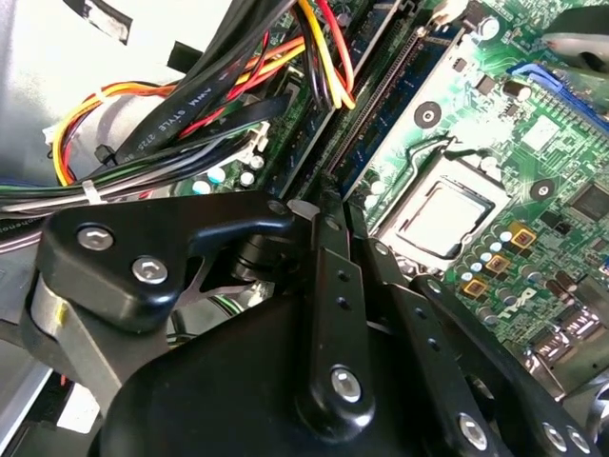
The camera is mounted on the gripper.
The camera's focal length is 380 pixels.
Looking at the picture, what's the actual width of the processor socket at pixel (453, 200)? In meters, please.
0.054m or so.

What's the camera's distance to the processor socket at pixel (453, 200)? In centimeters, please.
I'd say 18.0cm.

